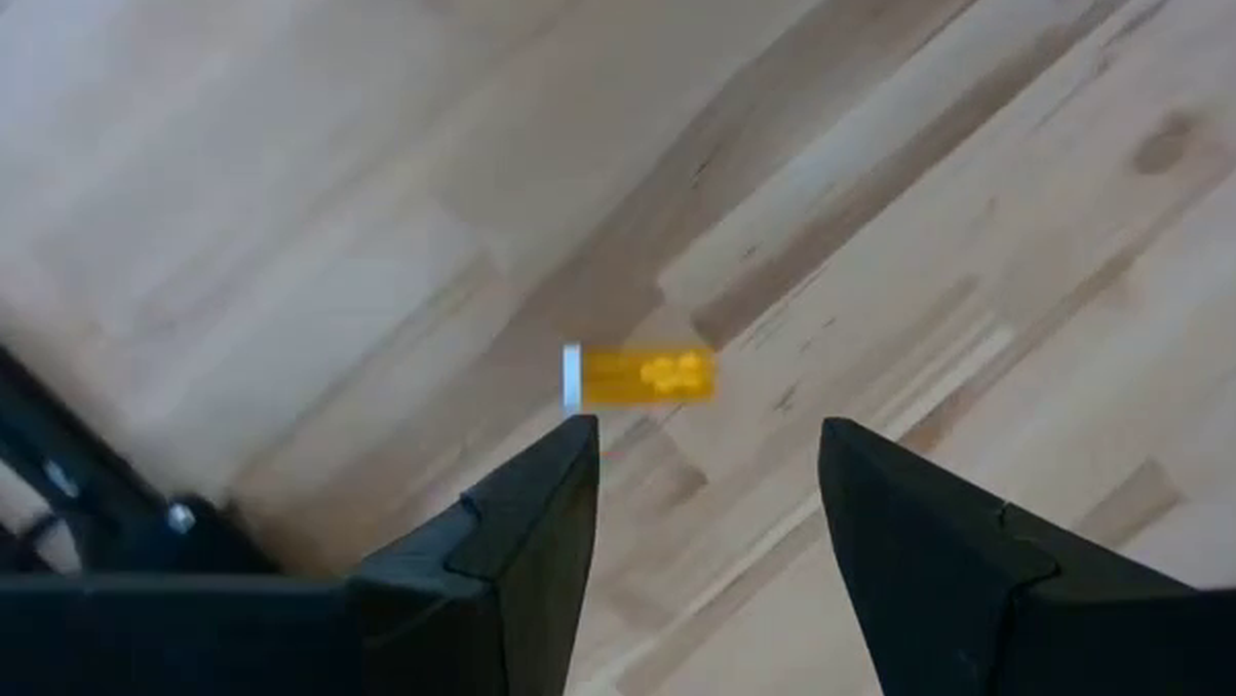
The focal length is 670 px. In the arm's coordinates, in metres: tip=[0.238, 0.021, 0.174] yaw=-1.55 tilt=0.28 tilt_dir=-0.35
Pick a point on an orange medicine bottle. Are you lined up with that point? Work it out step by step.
Orange medicine bottle: at (641, 376)
Going straight down, the gripper lands at: (642, 342)
Offset right in the image ≈ 0.000 m
Offset up in the image ≈ -0.015 m
Image right, in the arm's axes = (cos(yaw), sin(yaw)) = (cos(-1.55), sin(-1.55)) = (0.021, -1.000)
Image up, in the arm's axes = (-sin(yaw), cos(yaw)) = (1.000, 0.021)
Move = offset right * image right + offset up * image up = 0.000 * (0.021, -1.000) + (-0.015) * (1.000, 0.021) = (-0.015, 0.000) m
New position = tip + move = (0.238, 0.021) + (-0.015, 0.000) = (0.223, 0.021) m
Distance to move = sqrt((-0.015)^2 + 0.000^2) = 0.015 m
Lined up (within 0.02 m)? 0.015 < 0.02, so yes
